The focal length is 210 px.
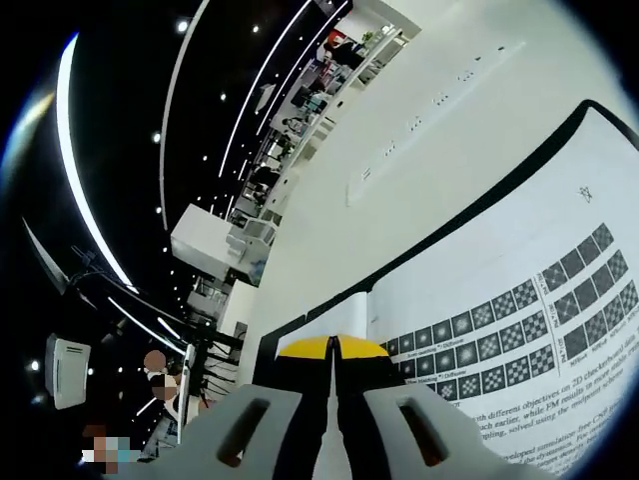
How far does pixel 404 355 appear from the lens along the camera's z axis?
0.267 ft

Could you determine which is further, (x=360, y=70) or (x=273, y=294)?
(x=360, y=70)

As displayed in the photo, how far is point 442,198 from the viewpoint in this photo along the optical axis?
4.72 inches

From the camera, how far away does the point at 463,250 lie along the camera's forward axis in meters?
0.080

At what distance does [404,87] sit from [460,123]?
0.717 feet

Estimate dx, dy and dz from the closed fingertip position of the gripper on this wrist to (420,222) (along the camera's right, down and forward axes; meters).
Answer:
(0.058, -0.076, 0.005)

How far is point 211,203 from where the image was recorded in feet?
16.168

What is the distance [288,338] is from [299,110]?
19.259ft

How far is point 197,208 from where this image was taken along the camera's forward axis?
4.116 metres

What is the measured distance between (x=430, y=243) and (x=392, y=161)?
0.124 m

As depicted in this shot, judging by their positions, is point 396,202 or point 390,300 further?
point 396,202

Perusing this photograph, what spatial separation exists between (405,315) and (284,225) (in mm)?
608

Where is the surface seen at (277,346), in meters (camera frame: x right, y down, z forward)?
(-0.071, 0.141, 0.261)

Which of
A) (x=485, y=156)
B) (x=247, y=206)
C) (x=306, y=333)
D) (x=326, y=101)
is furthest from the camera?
(x=247, y=206)

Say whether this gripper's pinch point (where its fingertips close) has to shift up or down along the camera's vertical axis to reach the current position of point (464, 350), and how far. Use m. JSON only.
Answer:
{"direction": "up", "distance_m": 0.022}

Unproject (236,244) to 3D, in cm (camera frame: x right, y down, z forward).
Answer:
(-168.2, 0.3, 359.4)

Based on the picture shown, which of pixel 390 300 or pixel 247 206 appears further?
pixel 247 206

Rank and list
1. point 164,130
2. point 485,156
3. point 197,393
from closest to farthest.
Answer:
1. point 485,156
2. point 197,393
3. point 164,130

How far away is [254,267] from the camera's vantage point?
3862 millimetres

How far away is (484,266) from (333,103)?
2.172 m

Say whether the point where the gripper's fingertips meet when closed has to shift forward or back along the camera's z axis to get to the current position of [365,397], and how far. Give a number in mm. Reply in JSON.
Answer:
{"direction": "back", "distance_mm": 74}

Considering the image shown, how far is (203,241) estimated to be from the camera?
12.492 ft

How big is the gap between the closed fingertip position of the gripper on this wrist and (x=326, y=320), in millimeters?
45

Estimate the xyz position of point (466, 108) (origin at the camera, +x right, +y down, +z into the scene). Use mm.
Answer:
(116, -114, 121)

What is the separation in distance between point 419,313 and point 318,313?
0.424 ft

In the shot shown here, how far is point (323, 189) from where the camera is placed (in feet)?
1.321

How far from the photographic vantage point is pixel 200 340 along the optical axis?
44.6cm
